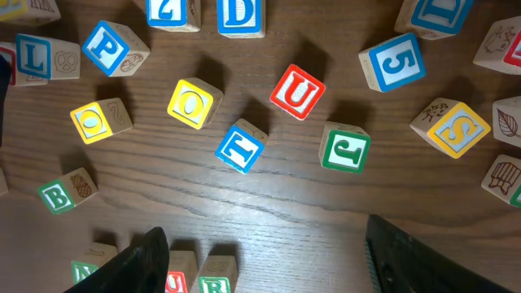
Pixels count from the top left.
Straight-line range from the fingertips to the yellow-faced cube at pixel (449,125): 16.3 centimeters.
